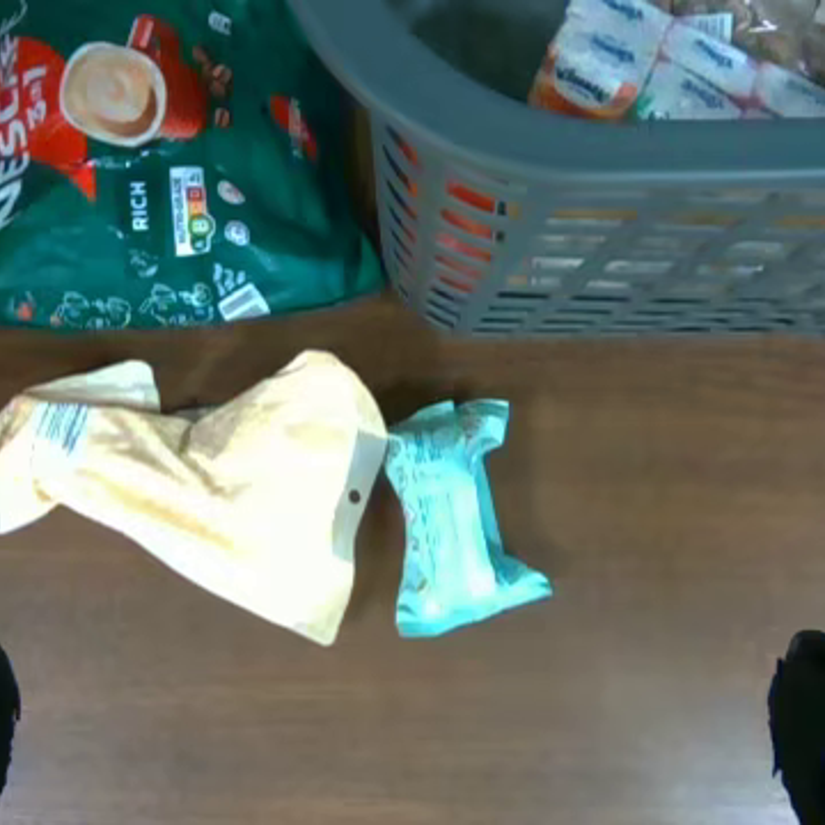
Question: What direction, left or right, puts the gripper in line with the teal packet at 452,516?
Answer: Right.

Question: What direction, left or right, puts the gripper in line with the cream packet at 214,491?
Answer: Left.

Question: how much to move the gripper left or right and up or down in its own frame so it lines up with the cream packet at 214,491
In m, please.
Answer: 0.105 m to the left and 0.131 m down.

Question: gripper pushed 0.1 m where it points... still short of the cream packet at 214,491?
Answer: Yes.

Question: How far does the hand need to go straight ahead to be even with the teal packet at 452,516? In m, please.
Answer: 0.245 m.

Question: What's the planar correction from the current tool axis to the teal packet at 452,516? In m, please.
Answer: 0.016 m to the right and 0.140 m down.

